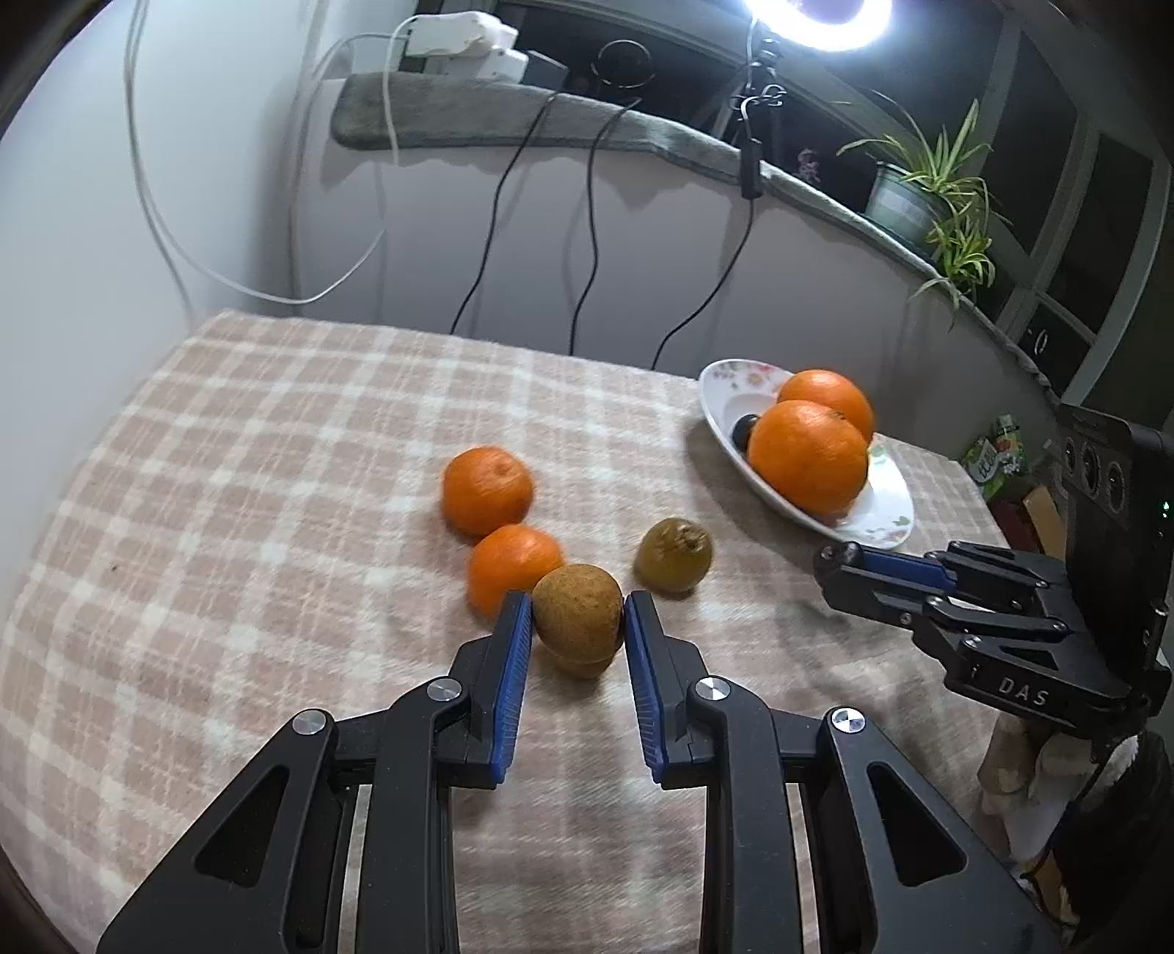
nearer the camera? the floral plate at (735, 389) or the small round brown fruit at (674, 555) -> The small round brown fruit, it seems.
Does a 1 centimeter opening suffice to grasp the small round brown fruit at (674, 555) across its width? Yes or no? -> no
